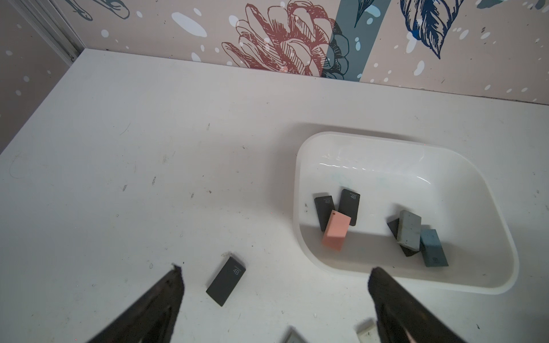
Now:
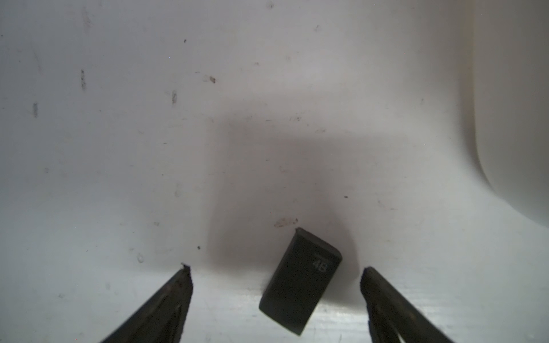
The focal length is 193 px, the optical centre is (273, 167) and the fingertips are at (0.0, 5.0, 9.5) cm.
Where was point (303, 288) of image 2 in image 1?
[227, 283]
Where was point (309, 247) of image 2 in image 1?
[233, 262]
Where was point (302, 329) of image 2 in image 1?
[223, 303]
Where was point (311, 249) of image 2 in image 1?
[233, 264]
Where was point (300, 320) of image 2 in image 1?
[223, 299]
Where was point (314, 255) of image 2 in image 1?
[234, 266]
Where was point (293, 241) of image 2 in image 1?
[227, 261]
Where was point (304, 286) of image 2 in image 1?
[227, 281]
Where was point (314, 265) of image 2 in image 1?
[233, 271]
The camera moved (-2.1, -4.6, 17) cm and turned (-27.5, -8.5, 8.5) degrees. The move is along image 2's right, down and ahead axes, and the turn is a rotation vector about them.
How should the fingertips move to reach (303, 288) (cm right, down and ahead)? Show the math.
Match in image 1: (227, 283)
Lens distortion: small
Without the rotation = (227, 283) rotated by (27.5, 8.5, -8.5) degrees = (270, 181)
Parallax in y = 181 − 288 = -107 px
Pixels from centre = 181 − 167 = 14 px
Depth = (focal length × move down − pixels from centre × move ahead) / parallax = (193 × (-4.6) − 14 × 17) / (-107) = (-887.8 − 238) / (-107) = -1125.8 / (-107) = 10.5 cm
Right of the camera ≈ 1.6 cm
Down from the camera ≈ 6.1 cm
Offset = (right, down, depth) − fingertips = (1.6, 6.1, 10.5) − (0.0, 5.0, 9.5) = (1.6, 1.1, 1.0) cm
Between the fingers? maybe
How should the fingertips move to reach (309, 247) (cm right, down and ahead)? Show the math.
Match in image 1: (233, 262)
Lens distortion: small
Without the rotation = (233, 262) rotated by (27.5, 8.5, -8.5) degrees = (271, 164)
Parallax in y = 164 − 247 = -83 px
Pixels from centre = 164 − 167 = -3 px
Depth = (focal length × move down − pixels from centre × move ahead) / parallax = (193 × (-4.6) − (-3) × 17) / (-83) = (-887.8 − (-51)) / (-83) = -836.8 / (-83) = 10.1 cm
Right of the camera ≈ 1.9 cm
Down from the camera ≈ 3.9 cm
Offset = (right, down, depth) − fingertips = (1.9, 3.9, 10.1) − (0.0, 5.0, 9.5) = (1.9, -1.1, 0.6) cm
Between the fingers? maybe
